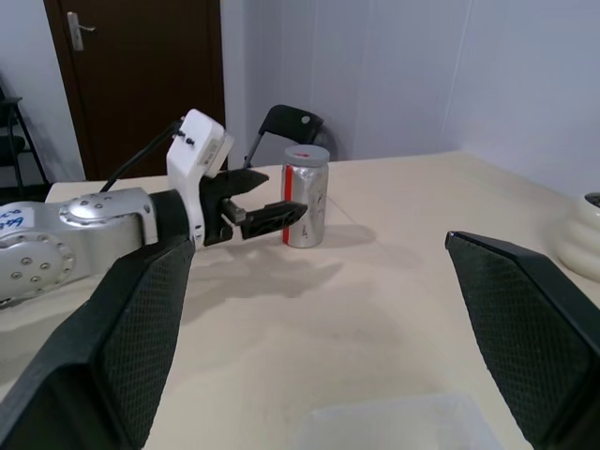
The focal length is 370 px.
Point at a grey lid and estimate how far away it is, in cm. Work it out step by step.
Position in the image: (298, 155)
Edges: (285, 154), (329, 157)
Apparent size = sqrt((329 - 285)**2 + (157 - 154)**2) = 44 px
True size ~ 4.6 cm
Distance = focal length * true size / apparent size = 370 * 4.6 / 44 = 38.7 cm
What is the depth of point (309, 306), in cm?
33.3
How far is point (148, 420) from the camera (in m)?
0.069
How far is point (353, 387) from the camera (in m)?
0.256
